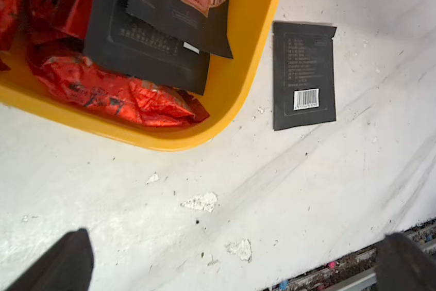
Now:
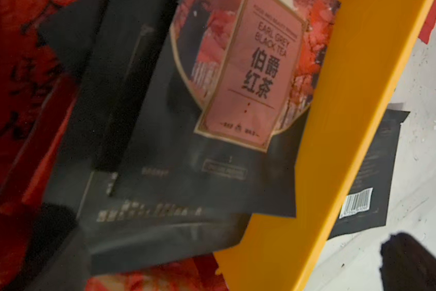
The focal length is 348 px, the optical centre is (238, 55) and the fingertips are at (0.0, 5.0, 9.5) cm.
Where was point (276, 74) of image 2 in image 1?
out of view
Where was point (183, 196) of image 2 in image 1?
[164, 27]
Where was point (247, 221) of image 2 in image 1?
[208, 63]
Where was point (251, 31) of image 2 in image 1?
out of view
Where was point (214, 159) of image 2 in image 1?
[178, 11]
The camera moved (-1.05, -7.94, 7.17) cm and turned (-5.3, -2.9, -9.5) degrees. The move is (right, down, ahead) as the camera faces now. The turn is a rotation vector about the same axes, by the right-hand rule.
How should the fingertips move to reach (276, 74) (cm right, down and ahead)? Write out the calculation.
Same point in image 1: out of view, so can't triangulate
Depth by eye: about 13.0 cm
Right of the camera = (x - centre x) * depth / focal length = (276 - 238) * 13.0 / 348 = 1.4 cm
Down from the camera = (y - centre y) * depth / focal length = (74 - 55) * 13.0 / 348 = 0.7 cm
From the fingertips = (right, down, depth) - fingertips = (1.4, 0.7, 13.0) - (0.0, 5.0, 9.5) = (1.4, -4.3, 3.5) cm
Would closing now pinch that exact spot? no
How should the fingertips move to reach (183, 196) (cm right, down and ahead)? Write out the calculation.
Same point in image 1: (164, 27)
Lens distortion: small
With the camera's turn undone = (164, 27) rotated by (5.3, 2.9, 9.5) degrees = (190, -16)
Disparity in y = -16 - 196 = -212 px
Pixels from centre = -16 - 55 = -71 px
Depth = (focal length * move down - pixels from centre * move ahead) / disparity = (348 * (-7.94) - (-71) * 7.17) / (-212) = (-2763.12 - (-509.07)) / (-212) = -2254.05 / (-212) = 10.6 cm
Right of the camera: about -1.7 cm
Down from the camera: about 4.0 cm
From the fingertips = (right, down, depth) - fingertips = (-1.7, 4.0, 10.6) - (0.0, 5.0, 9.5) = (-1.7, -1.0, 1.1) cm
Would closing now pinch that exact spot? maybe
